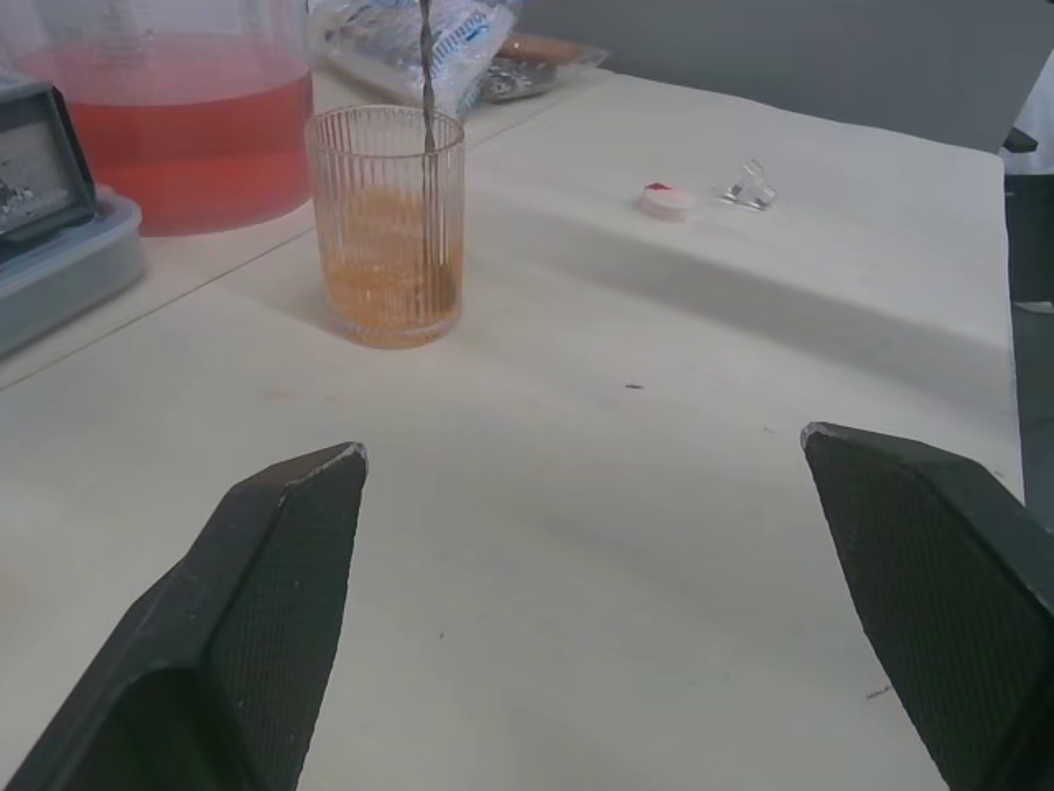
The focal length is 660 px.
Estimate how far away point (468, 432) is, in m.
0.272
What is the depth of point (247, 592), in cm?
6.3
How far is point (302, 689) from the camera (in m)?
0.073
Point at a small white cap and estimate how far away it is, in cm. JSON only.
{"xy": [667, 205], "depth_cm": 44.2}
